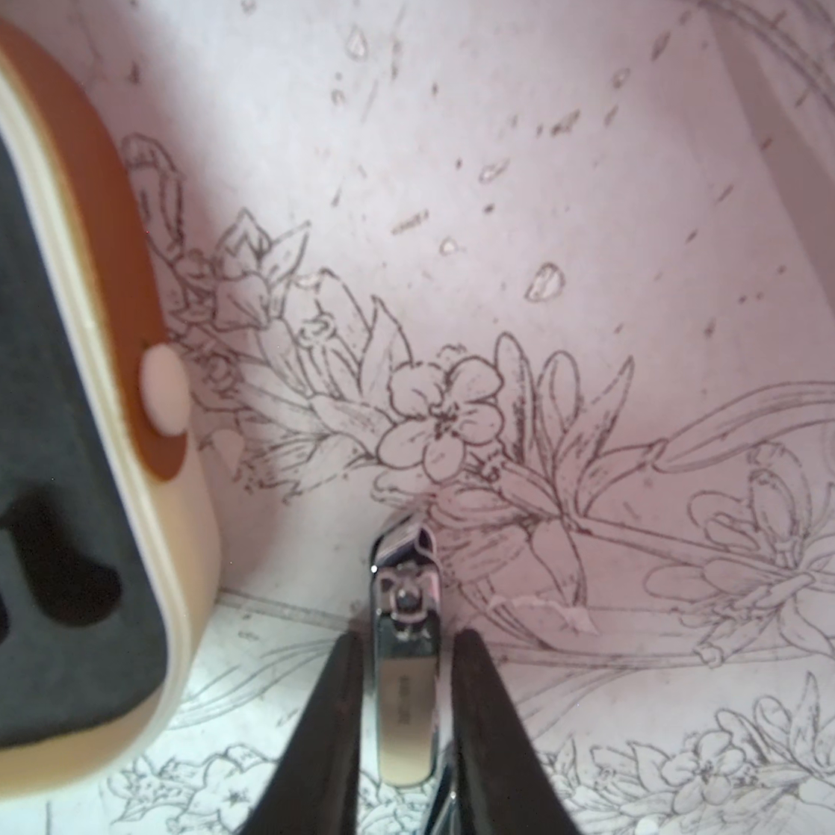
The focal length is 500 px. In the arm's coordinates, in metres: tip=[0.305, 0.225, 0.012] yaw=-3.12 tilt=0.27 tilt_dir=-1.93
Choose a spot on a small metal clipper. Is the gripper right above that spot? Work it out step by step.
Small metal clipper: pixel (407, 684)
Going straight down, the gripper lands at: (412, 663)
Error right in the image ≈ -0.001 m
Error up in the image ≈ 0.002 m
Image right, in the arm's axes = (cos(yaw), sin(yaw)) = (cos(-3.12), sin(-3.12)) = (-1.000, -0.022)
Image up, in the arm's axes = (-sin(yaw), cos(yaw)) = (0.022, -1.000)
Move = error right × image right + error up × image up = -0.001 × (-1.000, -0.022) + 0.002 × (0.022, -1.000) = (0.001, -0.002) m
Goal = tip + move = (0.305, 0.225) + (0.001, -0.002) = (0.306, 0.223) m
Distance to move = √(0.001² + (-0.002)²) = 0.002 m
Lined up (within 0.02 m)? 0.002 < 0.02, so yes
